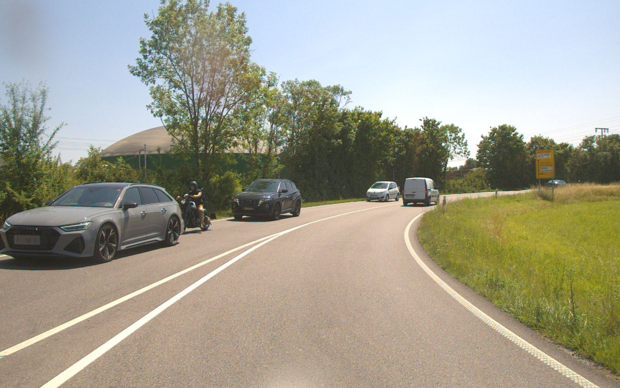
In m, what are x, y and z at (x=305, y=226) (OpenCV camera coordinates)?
(-0.16, 1.09, 19.34)

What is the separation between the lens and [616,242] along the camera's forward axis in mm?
19038

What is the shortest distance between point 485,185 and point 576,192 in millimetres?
14424

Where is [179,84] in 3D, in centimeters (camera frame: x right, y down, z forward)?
(-641, -511, 2729)

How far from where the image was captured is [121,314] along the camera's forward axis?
21.3ft

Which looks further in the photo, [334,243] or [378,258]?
[334,243]

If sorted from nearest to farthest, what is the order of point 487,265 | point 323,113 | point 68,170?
1. point 487,265
2. point 68,170
3. point 323,113

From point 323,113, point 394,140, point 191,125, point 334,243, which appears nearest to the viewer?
point 334,243

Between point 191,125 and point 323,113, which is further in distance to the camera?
point 323,113

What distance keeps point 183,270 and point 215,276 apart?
2.47 feet

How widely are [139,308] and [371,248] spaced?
7.33m

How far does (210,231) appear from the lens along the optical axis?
681 inches

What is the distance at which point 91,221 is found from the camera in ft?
33.8

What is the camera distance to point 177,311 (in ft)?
21.9

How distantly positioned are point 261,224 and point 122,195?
28.6 feet

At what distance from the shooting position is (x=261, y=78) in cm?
2754

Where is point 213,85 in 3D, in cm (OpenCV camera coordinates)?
(-463, -498, 2669)

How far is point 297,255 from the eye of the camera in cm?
1176

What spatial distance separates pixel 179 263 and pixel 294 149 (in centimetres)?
3177

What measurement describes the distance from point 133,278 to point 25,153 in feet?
34.6

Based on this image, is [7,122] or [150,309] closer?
[150,309]

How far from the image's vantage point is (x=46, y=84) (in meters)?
17.4

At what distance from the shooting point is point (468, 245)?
38.8ft
